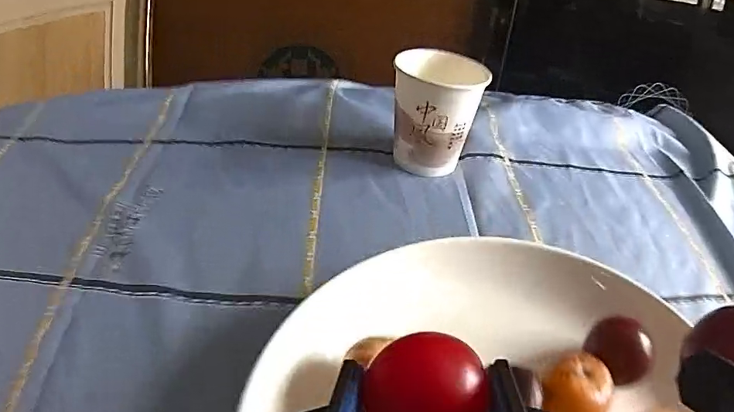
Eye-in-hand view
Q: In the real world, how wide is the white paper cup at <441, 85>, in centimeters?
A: Maybe 6.0cm.
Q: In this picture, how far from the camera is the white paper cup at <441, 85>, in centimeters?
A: I'd say 31.3cm.
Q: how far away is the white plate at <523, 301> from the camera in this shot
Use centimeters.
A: 27.0cm from the camera.
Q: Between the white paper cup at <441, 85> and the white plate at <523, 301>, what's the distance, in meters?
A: It comes to 0.157m.
